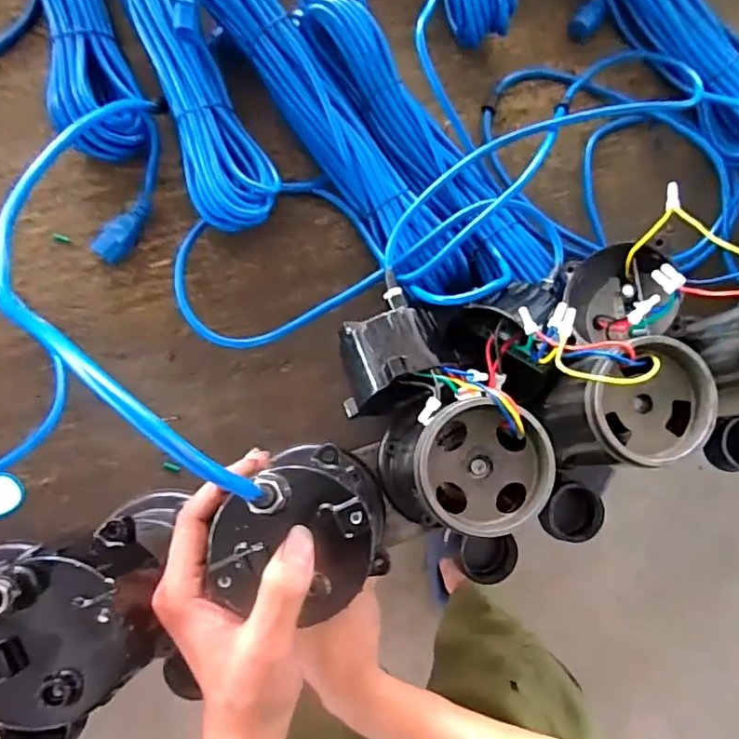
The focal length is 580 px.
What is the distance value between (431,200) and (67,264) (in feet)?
1.082

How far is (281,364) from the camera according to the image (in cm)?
55.4

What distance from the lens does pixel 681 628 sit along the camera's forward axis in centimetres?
138.3

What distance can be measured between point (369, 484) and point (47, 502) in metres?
0.277

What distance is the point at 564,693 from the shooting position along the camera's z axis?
1.795 feet

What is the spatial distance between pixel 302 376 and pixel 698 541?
130.3 centimetres

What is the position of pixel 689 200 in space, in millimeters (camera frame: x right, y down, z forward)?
(332, -170, 585)

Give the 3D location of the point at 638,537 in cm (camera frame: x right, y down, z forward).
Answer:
(70.3, 44.2, 139.6)

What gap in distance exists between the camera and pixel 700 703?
1.359 metres

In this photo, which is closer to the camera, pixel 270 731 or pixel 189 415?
pixel 270 731

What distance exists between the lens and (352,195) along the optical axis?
1.793 ft

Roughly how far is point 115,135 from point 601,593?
1434 mm

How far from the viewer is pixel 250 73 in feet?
1.926

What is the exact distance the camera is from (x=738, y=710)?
52.76 inches

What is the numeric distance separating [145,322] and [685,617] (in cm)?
149.7

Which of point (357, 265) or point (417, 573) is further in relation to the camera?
point (417, 573)

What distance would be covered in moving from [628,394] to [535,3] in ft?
1.512

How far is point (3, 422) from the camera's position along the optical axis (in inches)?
21.24

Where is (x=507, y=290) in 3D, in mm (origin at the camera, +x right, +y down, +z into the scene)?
(118, -62, 481)

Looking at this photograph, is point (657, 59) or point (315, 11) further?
point (657, 59)

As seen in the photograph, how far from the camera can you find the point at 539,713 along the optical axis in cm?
49.8

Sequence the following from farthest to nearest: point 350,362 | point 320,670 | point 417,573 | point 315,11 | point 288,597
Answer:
point 417,573 → point 315,11 → point 350,362 → point 320,670 → point 288,597

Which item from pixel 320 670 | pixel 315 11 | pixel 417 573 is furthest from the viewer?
pixel 417 573
